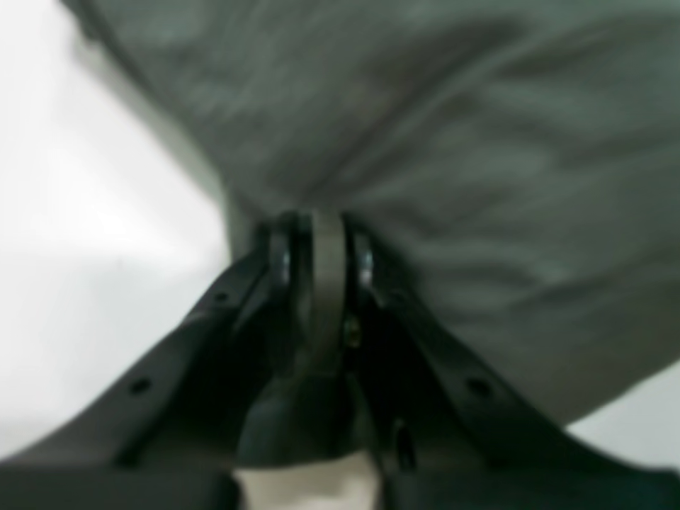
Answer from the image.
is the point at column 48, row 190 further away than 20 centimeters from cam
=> no
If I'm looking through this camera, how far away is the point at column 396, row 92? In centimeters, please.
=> 12.6 centimeters
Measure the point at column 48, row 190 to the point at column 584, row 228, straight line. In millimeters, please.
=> 205 millimeters
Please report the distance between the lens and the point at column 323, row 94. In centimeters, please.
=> 12.7 centimeters
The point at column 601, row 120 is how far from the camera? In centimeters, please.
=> 13.6 centimeters
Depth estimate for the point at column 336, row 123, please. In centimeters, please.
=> 12.7 centimeters
